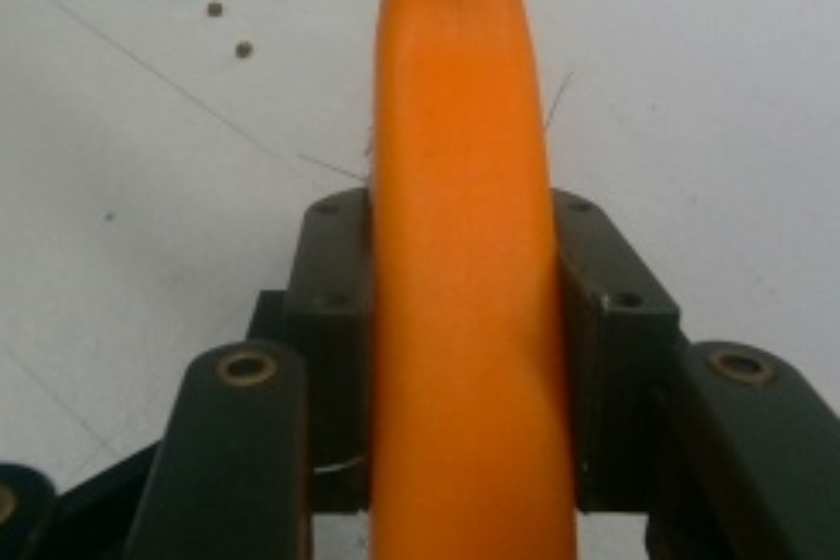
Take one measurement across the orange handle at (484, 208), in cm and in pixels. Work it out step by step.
True size ~ 2.2 cm
Edge pixels: (373, 208), (548, 208)
Size in the image = 548 - 373 = 175 px
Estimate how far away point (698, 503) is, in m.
0.067
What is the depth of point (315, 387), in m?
0.078
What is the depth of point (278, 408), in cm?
6.5
